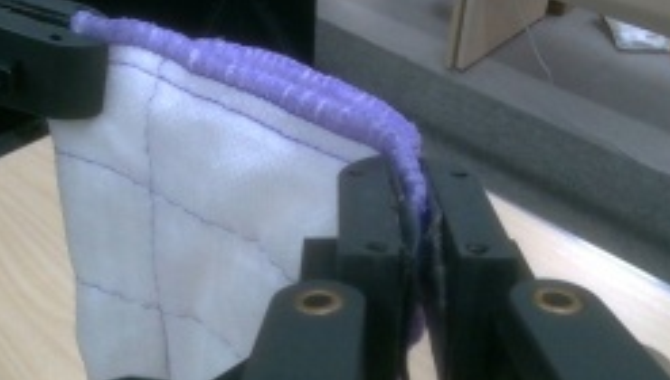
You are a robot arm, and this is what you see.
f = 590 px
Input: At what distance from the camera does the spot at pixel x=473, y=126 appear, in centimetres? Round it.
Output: It's about 166 cm away.
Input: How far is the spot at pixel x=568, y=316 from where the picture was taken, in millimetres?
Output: About 67 mm from the camera.
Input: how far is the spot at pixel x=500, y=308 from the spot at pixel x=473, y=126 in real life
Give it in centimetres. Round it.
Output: Roughly 164 cm.
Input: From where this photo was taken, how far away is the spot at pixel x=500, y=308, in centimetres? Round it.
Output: Approximately 7 cm.
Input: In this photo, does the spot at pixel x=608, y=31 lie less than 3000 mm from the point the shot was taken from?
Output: yes
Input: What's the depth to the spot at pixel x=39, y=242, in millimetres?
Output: Roughly 490 mm from the viewpoint.
